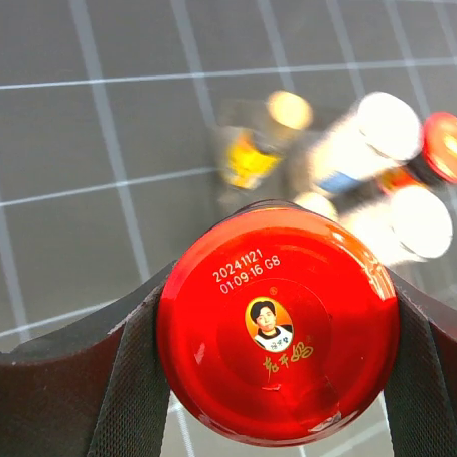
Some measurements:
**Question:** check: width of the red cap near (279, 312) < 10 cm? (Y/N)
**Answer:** Y

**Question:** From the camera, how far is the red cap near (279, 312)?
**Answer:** roughly 10.4 cm

